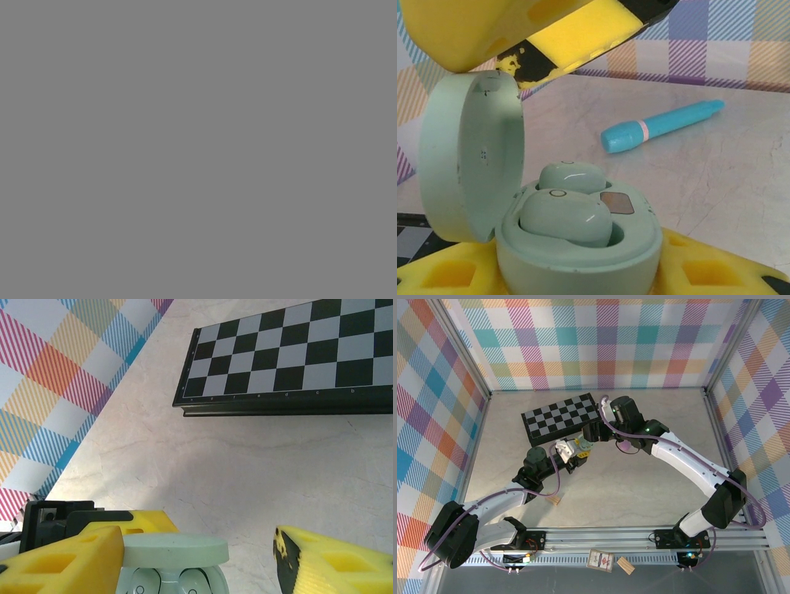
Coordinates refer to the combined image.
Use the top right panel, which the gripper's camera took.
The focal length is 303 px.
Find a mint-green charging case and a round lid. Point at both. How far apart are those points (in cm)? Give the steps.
Mint-green charging case: at (582, 265), depth ~ 5.4 cm
Round lid: at (470, 154), depth ~ 5.7 cm
Difference across the image ~ 2.9 cm
Depth difference = 5.7 - 5.4 = 0.3 cm
Total distance = sqrt(difference across the image**2 + depth difference**2) = sqrt(2.9**2 + 0.3**2) = 2.9 cm
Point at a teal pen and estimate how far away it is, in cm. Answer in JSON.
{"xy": [662, 125], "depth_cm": 49.2}
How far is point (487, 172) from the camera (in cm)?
6.6
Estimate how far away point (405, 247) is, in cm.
33.7
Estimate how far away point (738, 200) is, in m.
0.369
